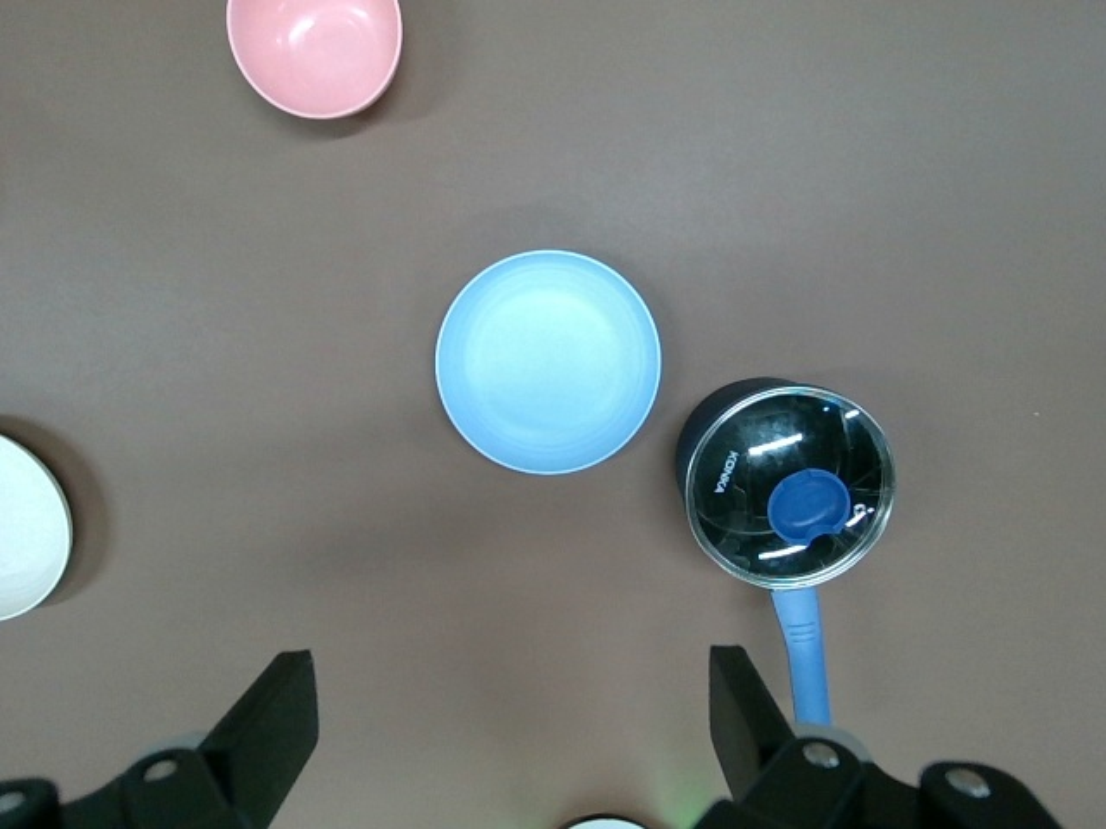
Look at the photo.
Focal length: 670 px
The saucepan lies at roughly 19.4 inches from the camera.
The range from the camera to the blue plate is 24.1 inches.
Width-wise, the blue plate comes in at 8.0 inches.
